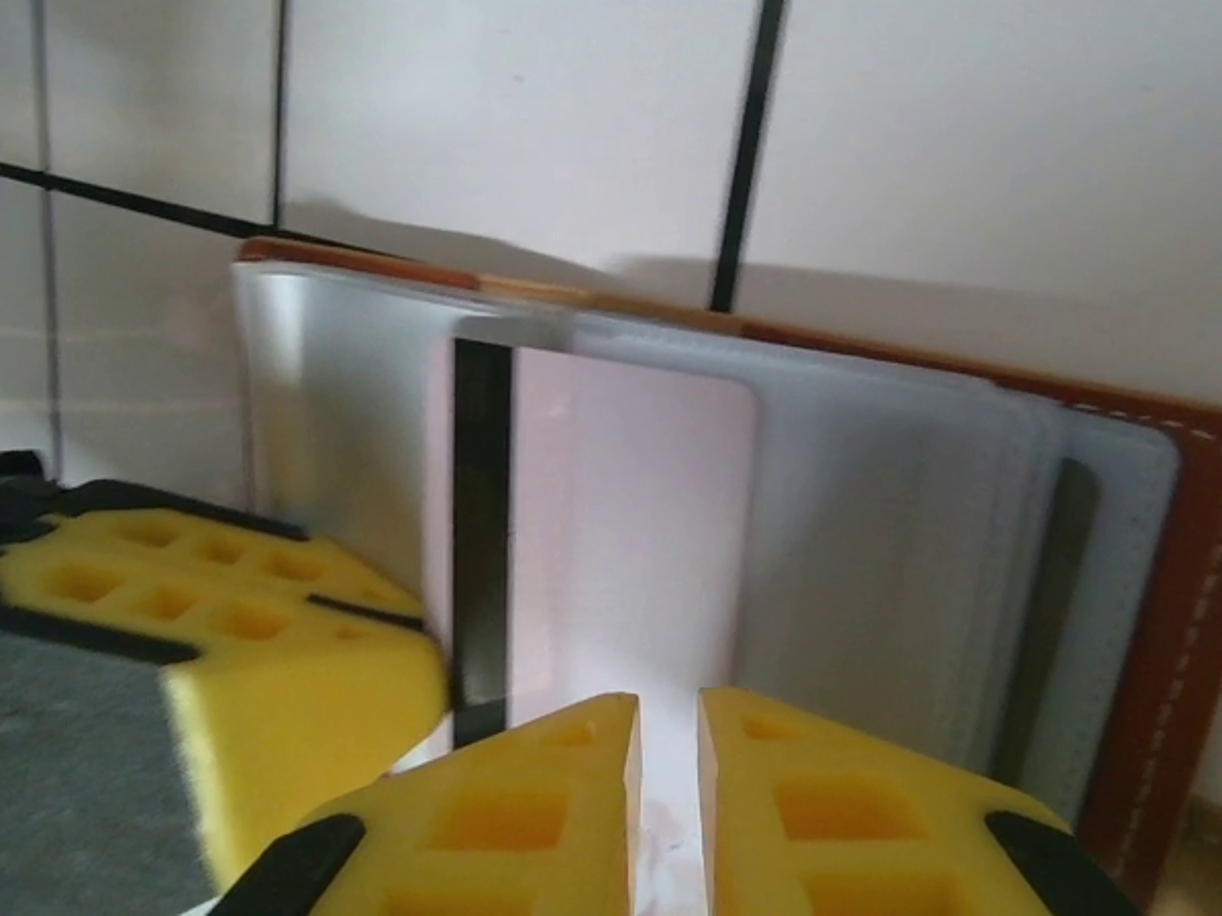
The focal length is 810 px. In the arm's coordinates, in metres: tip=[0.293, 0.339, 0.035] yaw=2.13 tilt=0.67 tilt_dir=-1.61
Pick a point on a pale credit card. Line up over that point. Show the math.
Pale credit card: pixel (631, 531)
Spot straight below the gripper: (726, 690)
Offset right in the picture ≈ -0.012 m
Offset up in the picture ≈ 0.020 m
Picture right, in the arm's axes = (cos(yaw), sin(yaw)) = (cos(2.13), sin(2.13)) = (-0.531, 0.848)
Picture up, in the arm's axes = (-sin(yaw), cos(yaw)) = (-0.848, -0.531)
Move = offset right * picture right + offset up * picture up = -0.012 * (-0.531, 0.848) + 0.020 * (-0.848, -0.531) = (-0.011, -0.021) m
Goal = tip + move = (0.293, 0.339) + (-0.011, -0.021) = (0.282, 0.318) m
Length of the move = sqrt((-0.011)^2 + (-0.021)^2) = 0.024 m
Lined up already (within 0.02 m)? 0.024 >= 0.02, so no
